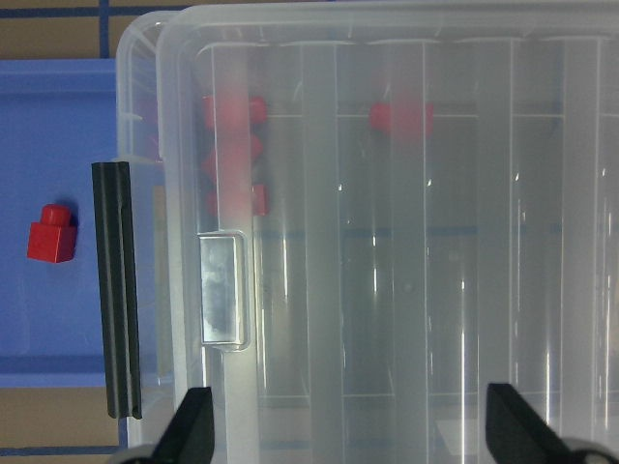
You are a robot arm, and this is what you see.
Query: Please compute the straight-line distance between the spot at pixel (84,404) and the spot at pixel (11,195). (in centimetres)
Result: 23.9 centimetres
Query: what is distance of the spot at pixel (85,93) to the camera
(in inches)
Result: 18.4 inches
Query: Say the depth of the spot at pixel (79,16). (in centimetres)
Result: 46.5 centimetres
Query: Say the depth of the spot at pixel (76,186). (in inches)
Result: 18.7 inches
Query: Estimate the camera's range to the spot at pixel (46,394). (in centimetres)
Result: 48.9 centimetres
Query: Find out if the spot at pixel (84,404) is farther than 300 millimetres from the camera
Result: yes
